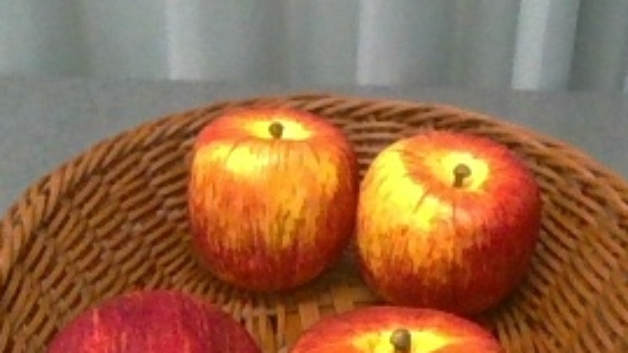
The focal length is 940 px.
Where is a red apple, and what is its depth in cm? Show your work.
Position in the image: (269, 167)
Edge pixels: (273, 106), (273, 291)
Apparent size = 291 - 106 = 185 px
Real size ≈ 7.7 cm
Depth = focal length · real size / apparent size = 940 · 7.7 / 185 = 39.1 cm
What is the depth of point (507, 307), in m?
0.37
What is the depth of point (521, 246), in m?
0.35
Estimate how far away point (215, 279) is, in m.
0.40
